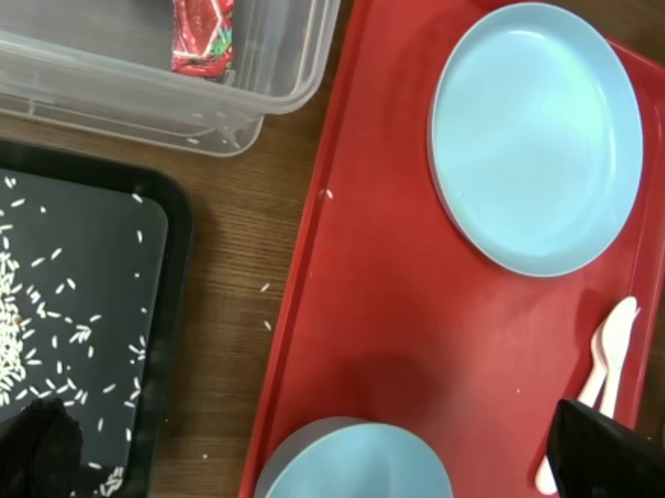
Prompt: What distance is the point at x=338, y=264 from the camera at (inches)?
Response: 12 inches

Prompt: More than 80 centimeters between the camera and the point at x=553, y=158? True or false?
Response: false

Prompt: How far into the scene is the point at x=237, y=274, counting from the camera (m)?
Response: 0.28 meters

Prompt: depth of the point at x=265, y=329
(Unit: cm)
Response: 29 centimeters

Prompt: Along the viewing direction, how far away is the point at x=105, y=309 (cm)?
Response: 25 centimeters

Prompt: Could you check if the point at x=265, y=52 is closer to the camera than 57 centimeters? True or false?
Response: true

